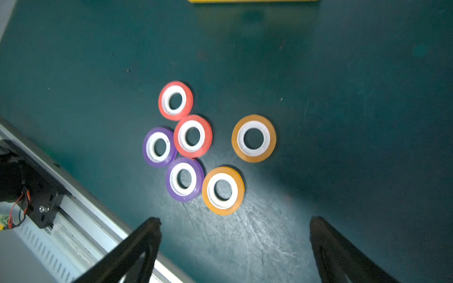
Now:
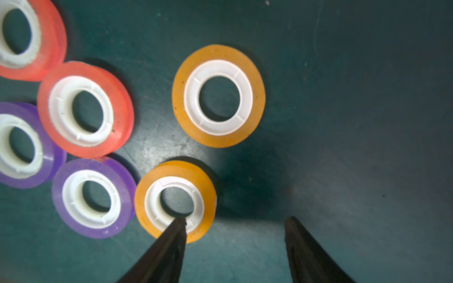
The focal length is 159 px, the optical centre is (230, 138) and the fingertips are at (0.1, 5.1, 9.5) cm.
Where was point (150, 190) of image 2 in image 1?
[211, 179]
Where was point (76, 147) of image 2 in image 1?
[183, 151]
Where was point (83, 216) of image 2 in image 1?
[175, 188]
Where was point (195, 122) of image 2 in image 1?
[240, 148]
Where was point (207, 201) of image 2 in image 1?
[239, 191]
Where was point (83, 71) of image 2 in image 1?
[197, 119]
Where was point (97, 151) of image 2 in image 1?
[192, 155]
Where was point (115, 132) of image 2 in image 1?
[203, 147]
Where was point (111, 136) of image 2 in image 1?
[200, 149]
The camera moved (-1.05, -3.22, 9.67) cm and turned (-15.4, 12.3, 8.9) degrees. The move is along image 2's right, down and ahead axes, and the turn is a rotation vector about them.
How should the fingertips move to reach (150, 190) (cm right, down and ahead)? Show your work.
In image 1: (211, 179)
Lens distortion: small
With the camera's turn undone = (211, 179) rotated by (15.4, -12.3, -8.9) degrees = (180, 141)
Disparity in y = 141 − 190 = -49 px
Pixels from centre = 141 − 138 = 3 px
Depth = (focal length × move down − pixels from centre × move ahead) ÷ disparity = (159 × (-3.22) − 3 × 9.67) ÷ (-49) = (-511.98 − 29.01) ÷ (-49) = -540.99 ÷ (-49) = 11.0 cm
Right of the camera ≈ -5.5 cm
Down from the camera ≈ 3.3 cm
From the fingertips = (right, down, depth) − fingertips = (-5.5, 3.3, 11.0) − (0.1, 5.1, 9.5) = (-5.6, -1.8, 1.5) cm
Between the fingers? no
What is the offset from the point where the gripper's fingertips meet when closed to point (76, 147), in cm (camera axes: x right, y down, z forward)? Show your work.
In image 1: (183, 151)
Lens distortion: small
With the camera's turn undone = (183, 151) rotated by (15.4, -12.3, -8.9) degrees = (142, 118)
Disparity in x = 142 − 76 = 66 px
Pixels from centre = 142 − 230 = -88 px
Depth = (focal length × move right − pixels from centre × move ahead) ÷ disparity = (159 × (-1.05) − (-88) × 9.67) ÷ 66 = (-166.95 − (-850.96)) ÷ 66 = 684.01 ÷ 66 = 10.4 cm
Right of the camera = (x − centre x) × depth ÷ focal length = (76 − 230) × 10.4 ÷ 159 = -10.1 cm
Down from the camera = (y − centre y) × depth ÷ focal length = (147 − 138) × 10.4 ÷ 159 = 0.6 cm
From the fingertips = (right, down, depth) − fingertips = (-10.1, 0.6, 10.4) − (0.1, 5.1, 9.5) = (-10.2, -4.5, 0.9) cm
Between the fingers? no
